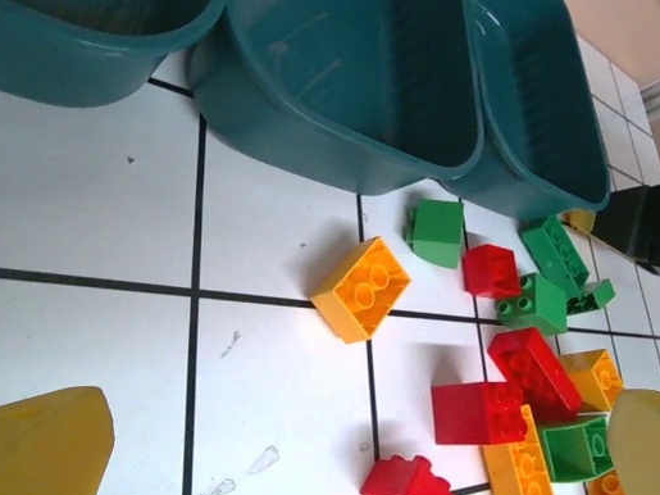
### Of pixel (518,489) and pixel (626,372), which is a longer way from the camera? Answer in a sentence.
Of pixel (518,489) and pixel (626,372), the one sitting further away is pixel (626,372).

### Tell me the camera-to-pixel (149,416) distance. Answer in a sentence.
The depth of pixel (149,416) is 20.1cm.

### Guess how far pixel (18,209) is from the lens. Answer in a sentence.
The distance between the lens and pixel (18,209) is 19.3cm.

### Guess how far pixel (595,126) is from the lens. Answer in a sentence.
The range from the camera to pixel (595,126) is 40.4cm.

